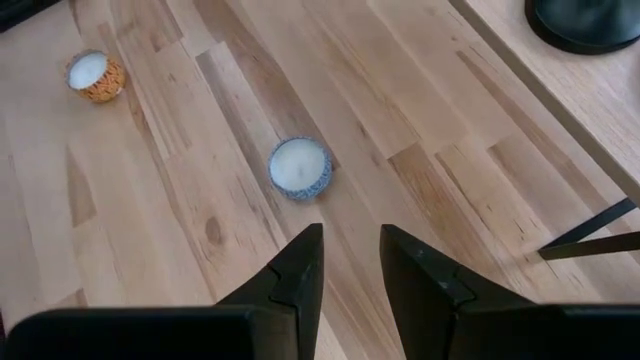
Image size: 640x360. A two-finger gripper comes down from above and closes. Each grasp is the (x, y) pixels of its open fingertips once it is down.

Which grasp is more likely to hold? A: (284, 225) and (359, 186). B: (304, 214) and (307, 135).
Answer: B

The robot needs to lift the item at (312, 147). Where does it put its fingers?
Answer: [[270, 195], [335, 151]]

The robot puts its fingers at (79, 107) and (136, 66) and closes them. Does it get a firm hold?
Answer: Yes

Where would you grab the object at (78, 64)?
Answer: [[82, 106], [124, 59]]

